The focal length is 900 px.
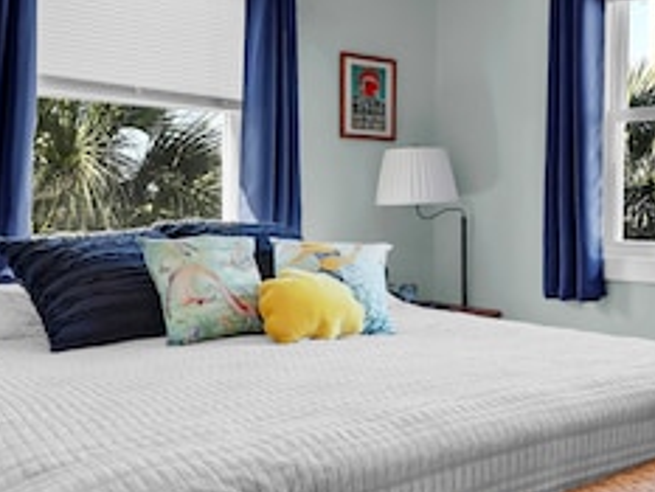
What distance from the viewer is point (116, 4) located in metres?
3.75

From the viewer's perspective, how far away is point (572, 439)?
1962mm

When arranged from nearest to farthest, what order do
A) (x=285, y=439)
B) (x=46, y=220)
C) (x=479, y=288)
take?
(x=285, y=439), (x=46, y=220), (x=479, y=288)

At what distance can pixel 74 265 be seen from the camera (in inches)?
116

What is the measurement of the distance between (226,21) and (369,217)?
45.6 inches

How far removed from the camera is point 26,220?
3433mm

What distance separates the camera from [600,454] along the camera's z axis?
2.02 m

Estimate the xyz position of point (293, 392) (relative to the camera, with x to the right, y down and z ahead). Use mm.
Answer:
(-61, 319, 2068)

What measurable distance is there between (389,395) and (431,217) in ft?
8.91

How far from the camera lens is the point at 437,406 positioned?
1.92m

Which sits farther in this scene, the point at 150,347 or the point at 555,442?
the point at 150,347

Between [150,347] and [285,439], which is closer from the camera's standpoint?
[285,439]

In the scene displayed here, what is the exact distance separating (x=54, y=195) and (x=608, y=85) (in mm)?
2343

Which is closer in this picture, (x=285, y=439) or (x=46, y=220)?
(x=285, y=439)

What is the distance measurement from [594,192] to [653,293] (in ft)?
1.66

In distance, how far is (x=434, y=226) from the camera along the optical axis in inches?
184

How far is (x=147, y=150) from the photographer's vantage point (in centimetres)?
393

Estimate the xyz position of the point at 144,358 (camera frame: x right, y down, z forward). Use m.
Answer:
(-0.46, 0.29, 2.54)

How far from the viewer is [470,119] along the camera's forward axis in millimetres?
4489

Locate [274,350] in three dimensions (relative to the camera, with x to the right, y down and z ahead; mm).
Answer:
(-132, 286, 2625)

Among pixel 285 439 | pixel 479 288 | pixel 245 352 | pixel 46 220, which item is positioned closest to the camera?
pixel 285 439

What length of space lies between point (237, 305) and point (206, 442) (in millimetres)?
1220

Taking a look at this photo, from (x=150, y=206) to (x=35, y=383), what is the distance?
5.81ft
